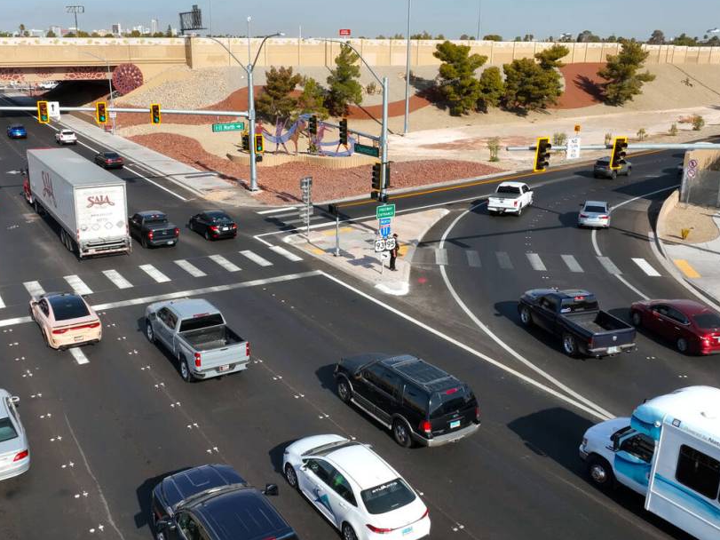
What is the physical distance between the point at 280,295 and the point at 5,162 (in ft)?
134

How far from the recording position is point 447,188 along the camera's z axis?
51.7 m

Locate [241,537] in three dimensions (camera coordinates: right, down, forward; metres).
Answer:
(-1.89, 4.29, 10.71)

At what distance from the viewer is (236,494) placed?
11813mm

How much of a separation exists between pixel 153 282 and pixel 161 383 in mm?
9791

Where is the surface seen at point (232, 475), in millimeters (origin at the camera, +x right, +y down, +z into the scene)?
(-2468, 3965, 12897)

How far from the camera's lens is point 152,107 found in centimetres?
3943

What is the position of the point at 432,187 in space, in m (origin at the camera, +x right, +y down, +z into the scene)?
(5.67, -6.40, 52.08)

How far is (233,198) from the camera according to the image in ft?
149

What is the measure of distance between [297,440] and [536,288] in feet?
55.9

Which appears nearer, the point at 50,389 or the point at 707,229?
the point at 50,389

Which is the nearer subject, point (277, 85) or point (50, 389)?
point (50, 389)

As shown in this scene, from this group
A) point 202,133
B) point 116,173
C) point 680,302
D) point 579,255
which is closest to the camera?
point 680,302

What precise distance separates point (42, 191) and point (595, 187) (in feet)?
129

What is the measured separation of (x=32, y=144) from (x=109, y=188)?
139ft

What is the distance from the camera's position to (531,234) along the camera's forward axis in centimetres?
3796

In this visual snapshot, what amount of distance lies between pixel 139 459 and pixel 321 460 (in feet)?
15.6

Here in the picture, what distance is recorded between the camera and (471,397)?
16309 mm

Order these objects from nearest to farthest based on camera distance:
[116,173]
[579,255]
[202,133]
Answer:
[579,255] < [116,173] < [202,133]

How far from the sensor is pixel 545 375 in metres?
20.8

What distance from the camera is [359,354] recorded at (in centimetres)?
2084

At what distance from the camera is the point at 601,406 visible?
18.9 meters
